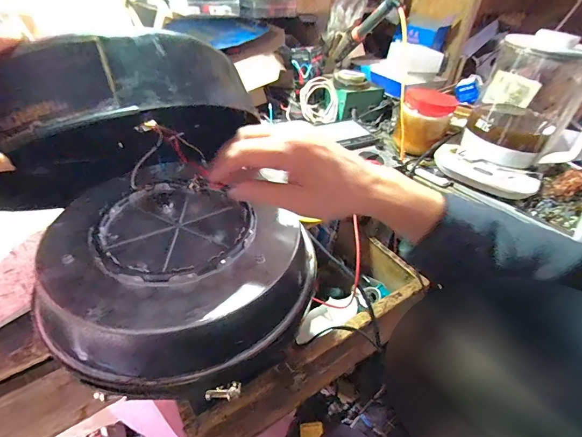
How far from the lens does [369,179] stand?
29.2 centimetres

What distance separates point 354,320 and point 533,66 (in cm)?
48.5

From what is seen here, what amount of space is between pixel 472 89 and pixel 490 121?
0.22 meters

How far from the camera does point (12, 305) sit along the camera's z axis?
36.9cm

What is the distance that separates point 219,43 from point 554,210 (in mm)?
682

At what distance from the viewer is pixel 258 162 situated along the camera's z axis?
0.29 meters

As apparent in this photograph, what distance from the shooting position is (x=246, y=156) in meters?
0.29

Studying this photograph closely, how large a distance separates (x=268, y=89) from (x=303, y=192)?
58.5cm

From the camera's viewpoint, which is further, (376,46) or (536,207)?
(376,46)

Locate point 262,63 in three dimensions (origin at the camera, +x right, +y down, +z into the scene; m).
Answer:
(-0.061, -0.330, 0.720)

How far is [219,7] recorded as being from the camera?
629 millimetres

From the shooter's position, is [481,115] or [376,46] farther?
[376,46]

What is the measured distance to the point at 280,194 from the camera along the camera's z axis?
0.30 metres

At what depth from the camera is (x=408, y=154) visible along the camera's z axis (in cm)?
66.0

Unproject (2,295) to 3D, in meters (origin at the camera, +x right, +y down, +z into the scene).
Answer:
(-0.323, 0.086, 0.379)

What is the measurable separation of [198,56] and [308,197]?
6.08 inches

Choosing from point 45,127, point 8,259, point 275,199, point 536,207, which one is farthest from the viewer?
point 536,207

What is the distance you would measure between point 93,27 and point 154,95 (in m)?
0.69

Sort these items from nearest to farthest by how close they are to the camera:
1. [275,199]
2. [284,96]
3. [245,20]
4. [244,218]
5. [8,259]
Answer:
[275,199] → [244,218] → [8,259] → [245,20] → [284,96]

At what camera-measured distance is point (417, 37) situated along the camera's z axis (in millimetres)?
961

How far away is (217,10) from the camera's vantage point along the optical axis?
0.63 m

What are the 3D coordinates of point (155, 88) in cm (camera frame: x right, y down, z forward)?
(-10.4, -10.0, 26.0)

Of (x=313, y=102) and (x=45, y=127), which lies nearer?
(x=45, y=127)
